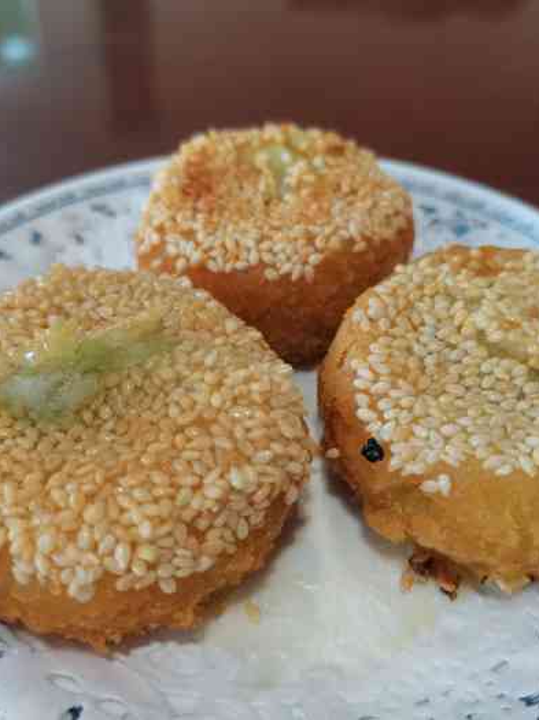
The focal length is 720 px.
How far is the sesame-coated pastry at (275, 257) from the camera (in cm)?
19.6
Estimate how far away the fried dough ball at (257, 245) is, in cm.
19.6
